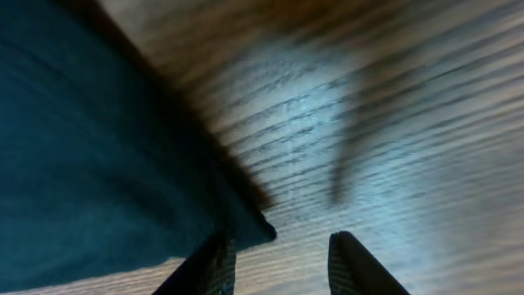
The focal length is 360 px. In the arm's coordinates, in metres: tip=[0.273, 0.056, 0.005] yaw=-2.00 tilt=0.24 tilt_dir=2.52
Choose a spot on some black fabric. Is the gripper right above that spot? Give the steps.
Black fabric: at (80, 185)
Where the gripper would land: (282, 205)
Gap right in the picture ~ -0.058 m
Gap up in the picture ~ 0.009 m
Picture right, in the arm's axes = (cos(yaw), sin(yaw)) = (cos(-2.00), sin(-2.00)) = (-0.416, -0.909)
Picture up, in the arm's axes = (-sin(yaw), cos(yaw)) = (0.909, -0.416)
Move = gap right * picture right + gap up * picture up = -0.058 * (-0.416, -0.909) + 0.009 * (0.909, -0.416) = (0.032, 0.049) m
Target = tip + move = (0.273, 0.056) + (0.032, 0.049) = (0.305, 0.105) m
Distance to move = sqrt(0.032**2 + 0.049**2) = 0.059 m
Lined up (within 0.02 m)? 0.059 >= 0.02, so no
